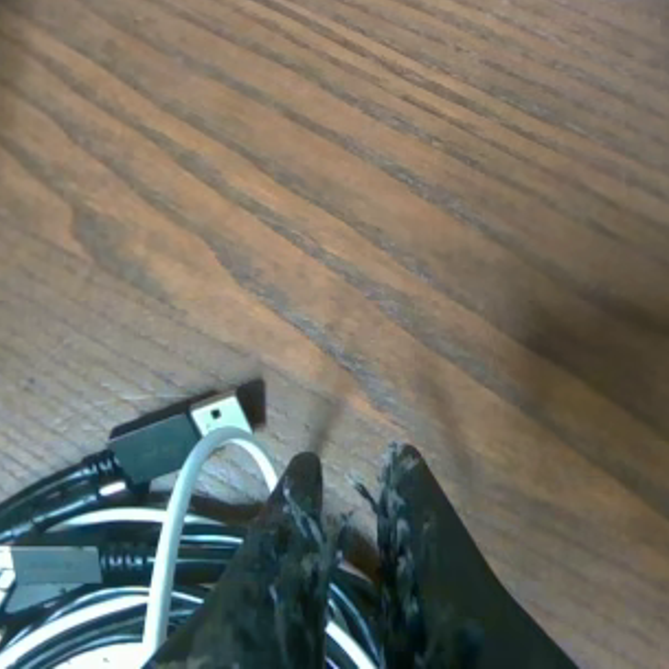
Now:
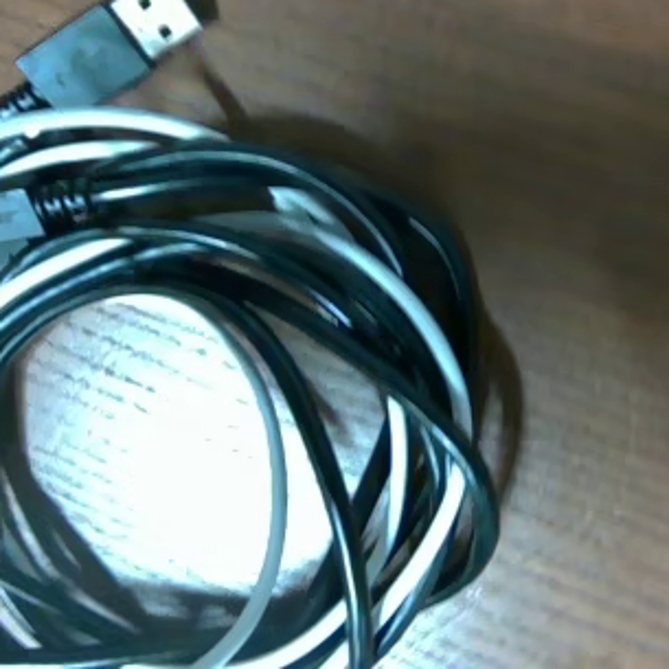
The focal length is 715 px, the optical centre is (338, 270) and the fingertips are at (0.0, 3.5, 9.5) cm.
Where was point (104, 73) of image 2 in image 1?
[173, 459]
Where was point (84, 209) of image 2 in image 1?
[140, 568]
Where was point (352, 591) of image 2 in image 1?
out of view
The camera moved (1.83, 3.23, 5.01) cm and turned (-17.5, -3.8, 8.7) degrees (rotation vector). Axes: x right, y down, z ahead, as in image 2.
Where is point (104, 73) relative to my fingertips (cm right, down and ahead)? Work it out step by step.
Match in image 1: (173, 459)
Lens distortion: small
With the camera's turn undone = (173, 459) rotated by (17.5, 3.8, -8.7) degrees = (240, 254)
Shift in y = 254 - 73 = 181 px
Pixels from centre = 254 - 270 = -16 px
Depth = (focal length × move down - pixels from centre × move ahead) / shift = (715 × 3.23 - (-16) × 5.01) / 181 = (2309.45 - (-80.16)) / 181 = 2389.61 / 181 = 13.2 cm
Right of the camera = (x - centre x) × depth / focal length = (104 - 338) × 13.2 / 715 = -4.3 cm
Down from the camera = (y - centre y) × depth / focal length = (73 - 270) × 13.2 / 715 = -3.6 cm
Offset = (right, down, depth) - fingertips = (-4.3, -3.6, 13.2) - (0.0, 3.5, 9.5) = (-4.3, -7.1, 3.7) cm
Would closing now pinch that exact spot? no
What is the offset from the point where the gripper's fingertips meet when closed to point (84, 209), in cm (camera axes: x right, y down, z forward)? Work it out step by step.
Match in image 1: (140, 568)
Lens distortion: small
With the camera's turn undone = (140, 568) rotated by (17.5, 3.8, -8.7) degrees = (231, 353)
Shift in x = 231 - 84 = 147 px
Pixels from centre = 231 - 338 = -107 px
Depth = (focal length × move right - pixels from centre × move ahead) / shift = (715 × 1.83 - (-107) × 5.01) / 147 = (1308.45 - (-536.07)) / 147 = 1844.52 / 147 = 12.5 cm
Right of the camera = (x - centre x) × depth / focal length = (84 - 338) × 12.5 / 715 = -4.4 cm
Down from the camera = (y - centre y) × depth / focal length = (209 - 270) × 12.5 / 715 = -1.1 cm
Offset = (right, down, depth) - fingertips = (-4.4, -1.1, 12.5) - (0.0, 3.5, 9.5) = (-4.4, -4.6, 3.0) cm
Would closing now pinch that exact spot? no
